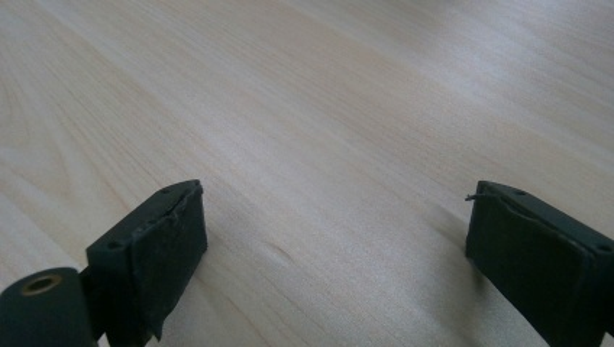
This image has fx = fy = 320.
1. What is the distance between the camera and the surface at (288,219)?
A: 73.7 centimeters
B: 39.4 centimeters
C: 11.2 centimeters
D: 21.0 centimeters
C
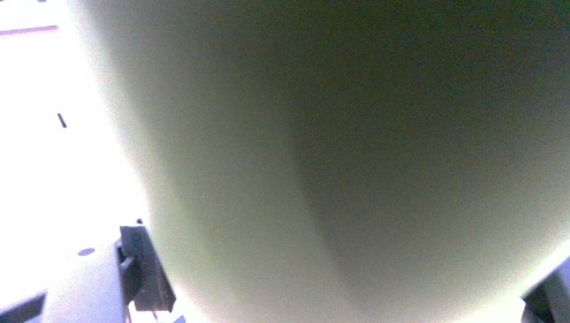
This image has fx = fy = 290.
2. What is the distance between the camera and the surface at (18,16)?
A: 68.7 centimeters
B: 115.3 centimeters
B
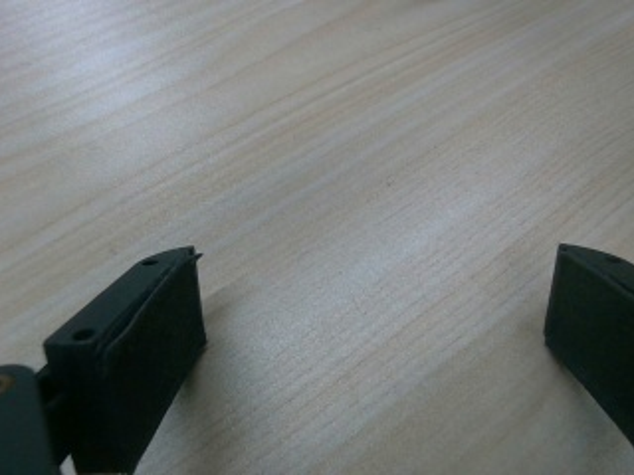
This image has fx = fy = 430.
3. What is the distance between the camera and the surface at (76,254)?
A: 11.4 centimeters
B: 8.2 centimeters
A
